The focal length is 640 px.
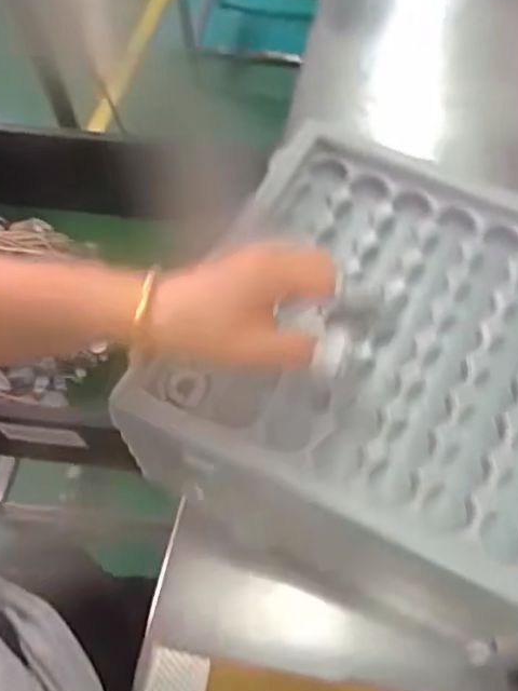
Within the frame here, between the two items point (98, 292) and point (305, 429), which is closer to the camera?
point (98, 292)

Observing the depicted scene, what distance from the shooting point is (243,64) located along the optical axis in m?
2.111

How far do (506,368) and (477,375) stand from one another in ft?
0.066

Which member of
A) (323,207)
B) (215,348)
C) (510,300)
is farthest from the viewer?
(323,207)

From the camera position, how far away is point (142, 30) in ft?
6.890

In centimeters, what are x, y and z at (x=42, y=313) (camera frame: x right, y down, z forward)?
(-11.7, -1.6, 36.1)

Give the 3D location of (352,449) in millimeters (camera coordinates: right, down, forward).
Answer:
(62, 69, 408)

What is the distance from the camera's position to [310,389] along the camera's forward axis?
41.2 centimetres

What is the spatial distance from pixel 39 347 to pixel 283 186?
0.747 feet

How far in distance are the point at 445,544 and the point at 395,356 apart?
0.130m

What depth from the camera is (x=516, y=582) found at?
337 millimetres

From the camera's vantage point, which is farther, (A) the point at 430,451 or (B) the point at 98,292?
(A) the point at 430,451

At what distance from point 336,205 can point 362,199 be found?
2.3cm

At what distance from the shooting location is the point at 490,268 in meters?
0.459

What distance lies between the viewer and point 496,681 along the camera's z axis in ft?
1.505

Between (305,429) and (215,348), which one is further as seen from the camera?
(305,429)

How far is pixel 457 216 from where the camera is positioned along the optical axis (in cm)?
48.6

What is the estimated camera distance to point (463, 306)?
1.456 ft

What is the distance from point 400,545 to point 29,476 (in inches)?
45.60

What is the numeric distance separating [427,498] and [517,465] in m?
0.062

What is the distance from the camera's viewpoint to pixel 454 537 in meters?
0.356

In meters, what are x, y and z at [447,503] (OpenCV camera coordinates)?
(0.114, 0.095, 0.371)

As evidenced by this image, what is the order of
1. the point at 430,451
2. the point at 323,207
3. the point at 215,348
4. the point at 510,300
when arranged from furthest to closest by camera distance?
the point at 323,207 → the point at 510,300 → the point at 430,451 → the point at 215,348
